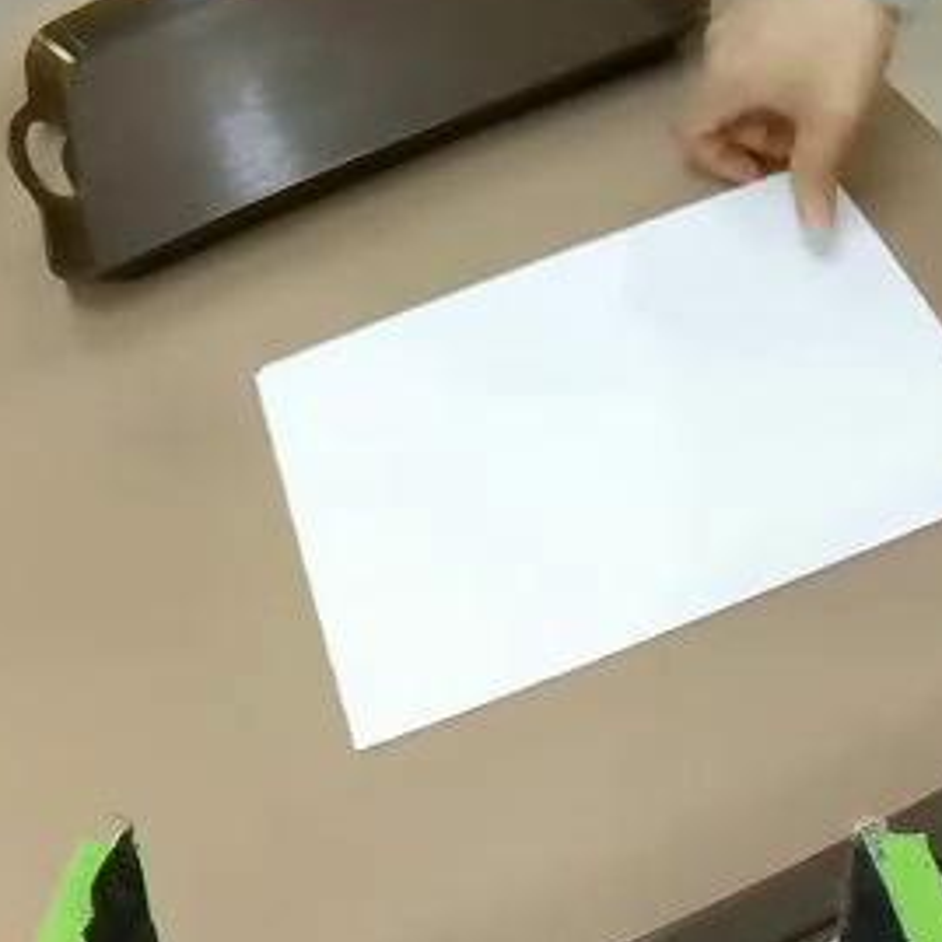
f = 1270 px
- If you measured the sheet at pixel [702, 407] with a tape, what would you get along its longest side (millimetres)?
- About 296 millimetres
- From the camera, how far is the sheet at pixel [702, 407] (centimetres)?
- About 53.7 centimetres
